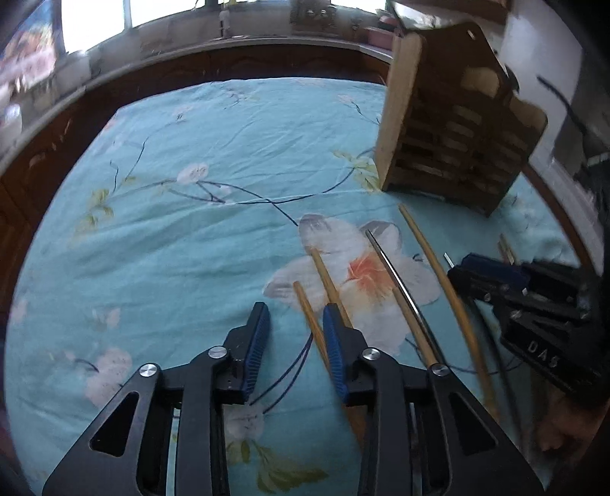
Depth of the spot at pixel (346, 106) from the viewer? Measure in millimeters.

It's about 322 mm away.

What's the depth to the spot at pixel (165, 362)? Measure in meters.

That's 0.110 m.

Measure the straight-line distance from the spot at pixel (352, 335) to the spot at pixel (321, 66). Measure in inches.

Straight line: 48.8 in.

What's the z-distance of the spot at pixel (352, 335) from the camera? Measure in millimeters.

That's 95 mm.

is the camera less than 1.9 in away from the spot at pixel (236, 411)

no

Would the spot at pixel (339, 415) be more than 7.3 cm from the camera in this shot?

yes

